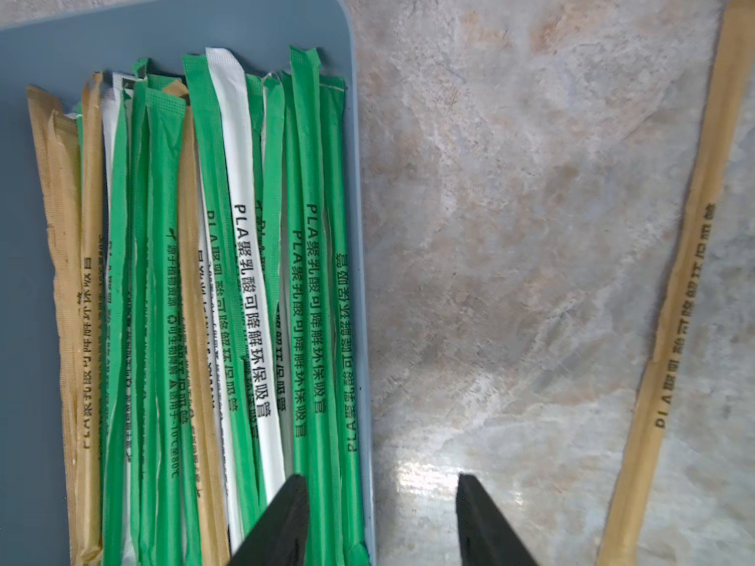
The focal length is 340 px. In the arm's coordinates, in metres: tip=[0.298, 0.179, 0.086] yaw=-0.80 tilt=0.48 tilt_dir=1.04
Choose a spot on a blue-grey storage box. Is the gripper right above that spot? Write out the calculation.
Blue-grey storage box: pixel (49, 53)
Going straight down, the gripper lands at: (417, 411)
Gap right in the picture ~ -0.173 m
Gap up in the picture ~ 0.159 m
Picture right, in the arm's axes = (cos(yaw), sin(yaw)) = (cos(-0.80), sin(-0.80)) = (0.697, -0.717)
Picture up, in the arm's axes = (-sin(yaw), cos(yaw)) = (0.717, 0.697)
Move = gap right * picture right + gap up * picture up = -0.173 * (0.697, -0.717) + 0.159 * (0.717, 0.697) = (-0.007, 0.235) m
Target = tip + move = (0.298, 0.179) + (-0.007, 0.235) = (0.291, 0.414) m
Length of the move = sqrt((-0.007)**2 + 0.235**2) = 0.235 m
Lined up (within 0.02 m)? 0.235 >= 0.02, so no
